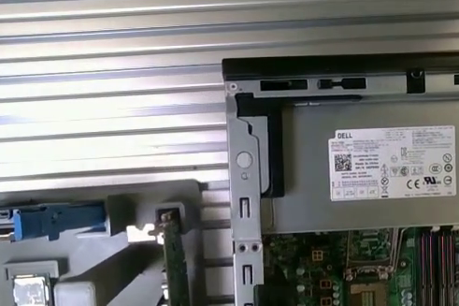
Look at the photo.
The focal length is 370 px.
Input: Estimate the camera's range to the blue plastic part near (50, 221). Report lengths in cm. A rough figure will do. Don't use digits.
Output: Twenty-four centimetres
